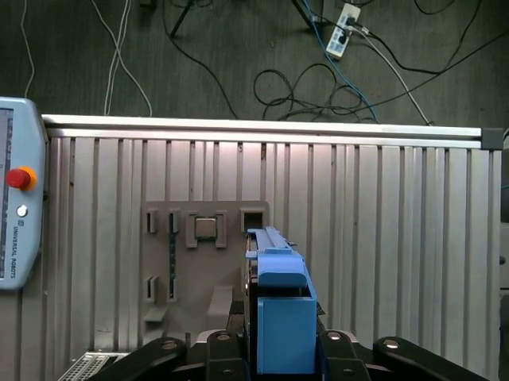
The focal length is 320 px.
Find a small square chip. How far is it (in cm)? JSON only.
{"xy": [205, 228], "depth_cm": 51.0}
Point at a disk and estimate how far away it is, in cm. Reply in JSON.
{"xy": [281, 321], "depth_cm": 11.0}
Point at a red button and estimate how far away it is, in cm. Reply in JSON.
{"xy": [17, 178], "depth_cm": 46.0}
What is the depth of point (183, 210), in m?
0.52
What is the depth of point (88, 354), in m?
0.50
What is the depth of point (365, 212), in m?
0.54
